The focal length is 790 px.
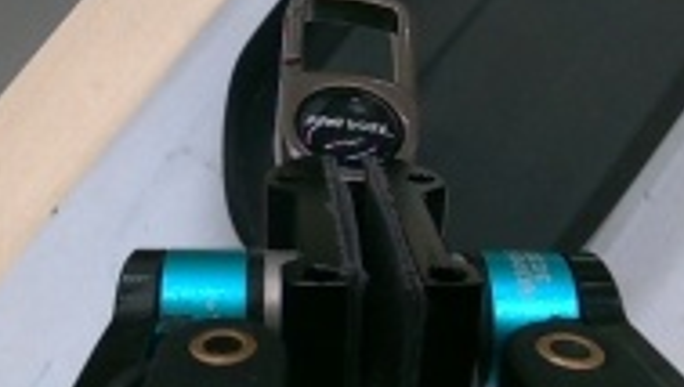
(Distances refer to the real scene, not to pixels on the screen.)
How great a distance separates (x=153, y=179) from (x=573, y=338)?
0.951 feet

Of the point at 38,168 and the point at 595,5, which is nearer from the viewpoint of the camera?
the point at 595,5

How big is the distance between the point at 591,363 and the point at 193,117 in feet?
0.977

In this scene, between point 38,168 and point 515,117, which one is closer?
point 515,117

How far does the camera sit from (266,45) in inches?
13.01

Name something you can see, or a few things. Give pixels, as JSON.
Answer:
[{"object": "keychain", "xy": [345, 106]}]

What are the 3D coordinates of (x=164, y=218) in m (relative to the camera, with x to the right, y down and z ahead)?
(-0.078, 0.011, 0.339)

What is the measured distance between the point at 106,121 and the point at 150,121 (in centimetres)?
3.5

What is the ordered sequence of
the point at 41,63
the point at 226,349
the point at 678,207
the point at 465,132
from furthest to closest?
the point at 41,63
the point at 465,132
the point at 678,207
the point at 226,349

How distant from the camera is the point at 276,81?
34.6 cm

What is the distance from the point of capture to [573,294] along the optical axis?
0.084 m

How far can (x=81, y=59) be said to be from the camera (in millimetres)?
396

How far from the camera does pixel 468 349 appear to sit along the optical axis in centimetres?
8.2

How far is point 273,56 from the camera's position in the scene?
0.340m

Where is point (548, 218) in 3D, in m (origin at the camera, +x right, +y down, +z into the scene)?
(0.078, 0.010, 0.308)

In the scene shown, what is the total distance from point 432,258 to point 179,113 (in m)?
0.285

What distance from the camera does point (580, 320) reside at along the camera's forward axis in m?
0.082

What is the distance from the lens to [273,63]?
1.124 ft
